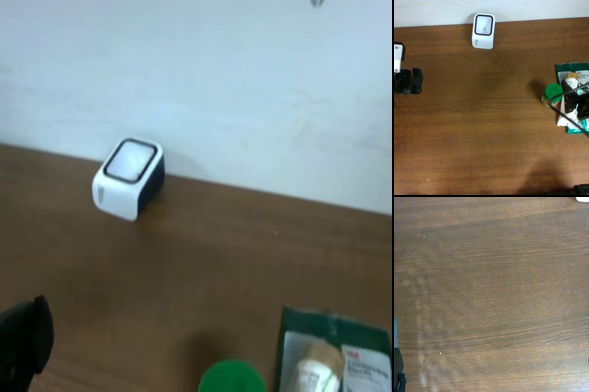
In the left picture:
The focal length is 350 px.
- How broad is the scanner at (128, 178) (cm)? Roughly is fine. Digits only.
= 10
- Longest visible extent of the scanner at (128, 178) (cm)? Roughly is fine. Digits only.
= 15
